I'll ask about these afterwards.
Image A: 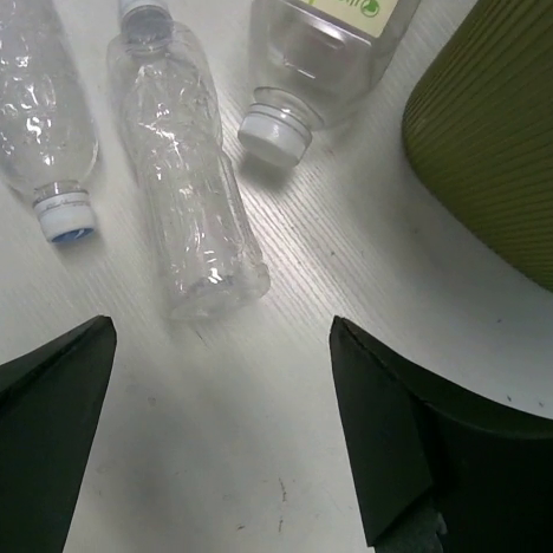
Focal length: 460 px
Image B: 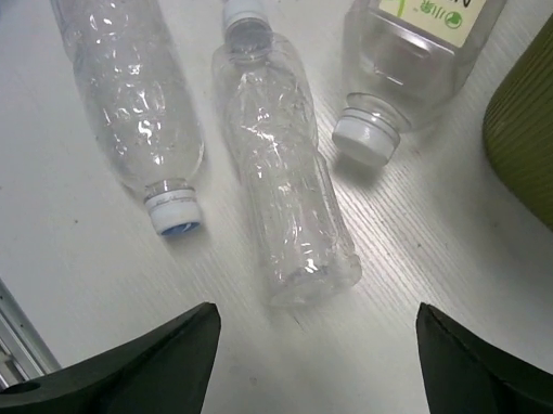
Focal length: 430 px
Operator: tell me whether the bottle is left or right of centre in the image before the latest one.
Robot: left
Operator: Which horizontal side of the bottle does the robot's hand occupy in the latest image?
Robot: right
